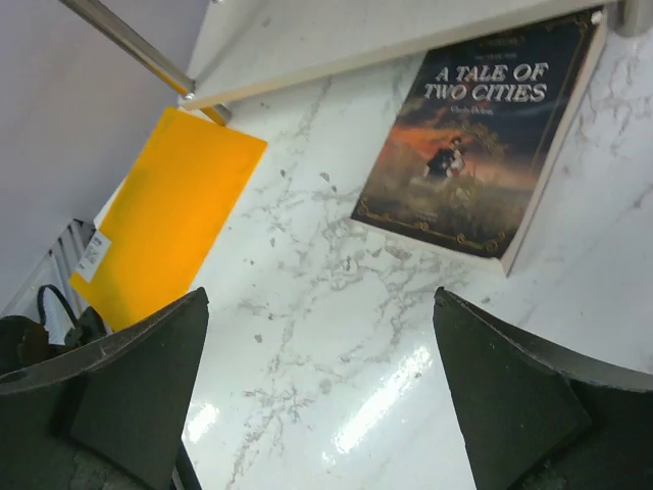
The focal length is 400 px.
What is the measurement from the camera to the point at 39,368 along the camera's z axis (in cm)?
8.2

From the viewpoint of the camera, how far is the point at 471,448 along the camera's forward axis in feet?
0.37

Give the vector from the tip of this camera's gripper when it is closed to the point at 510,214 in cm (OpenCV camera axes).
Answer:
(13.7, -4.3, 13.9)

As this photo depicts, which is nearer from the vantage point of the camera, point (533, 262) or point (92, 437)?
point (92, 437)

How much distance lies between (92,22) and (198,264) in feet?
0.92

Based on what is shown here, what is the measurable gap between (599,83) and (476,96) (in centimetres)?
9.2

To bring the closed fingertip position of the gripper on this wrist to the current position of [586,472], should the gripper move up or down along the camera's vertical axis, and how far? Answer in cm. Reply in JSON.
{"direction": "down", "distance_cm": 1.7}

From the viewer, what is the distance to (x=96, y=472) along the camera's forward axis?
0.255 feet

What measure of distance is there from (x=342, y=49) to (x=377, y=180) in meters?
0.13

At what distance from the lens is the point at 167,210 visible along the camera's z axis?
0.55 m

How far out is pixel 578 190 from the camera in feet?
0.97

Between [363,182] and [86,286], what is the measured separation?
0.45m

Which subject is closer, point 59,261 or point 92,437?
point 92,437

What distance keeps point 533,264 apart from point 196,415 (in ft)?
1.17

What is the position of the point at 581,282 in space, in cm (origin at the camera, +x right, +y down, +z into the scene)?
(18.0, 2.5, 27.7)

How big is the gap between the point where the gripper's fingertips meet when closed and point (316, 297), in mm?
241

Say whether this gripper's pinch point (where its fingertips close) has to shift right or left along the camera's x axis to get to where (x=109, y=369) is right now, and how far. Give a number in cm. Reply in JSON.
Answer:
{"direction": "left", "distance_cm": 4.3}

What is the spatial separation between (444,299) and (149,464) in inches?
3.95

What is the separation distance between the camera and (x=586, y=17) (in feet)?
0.98

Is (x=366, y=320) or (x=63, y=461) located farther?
(x=366, y=320)

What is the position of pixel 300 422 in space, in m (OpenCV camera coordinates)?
(-0.021, 0.157, 0.355)

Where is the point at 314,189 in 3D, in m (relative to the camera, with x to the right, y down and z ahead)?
(-0.011, -0.062, 0.434)

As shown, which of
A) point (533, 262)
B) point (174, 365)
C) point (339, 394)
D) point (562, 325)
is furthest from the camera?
point (339, 394)

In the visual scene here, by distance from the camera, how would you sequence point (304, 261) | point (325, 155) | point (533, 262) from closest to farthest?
point (533, 262) → point (304, 261) → point (325, 155)

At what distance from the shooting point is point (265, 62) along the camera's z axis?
1.457 ft

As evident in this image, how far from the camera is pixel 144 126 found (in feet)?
2.22

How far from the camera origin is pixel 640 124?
11.38 inches
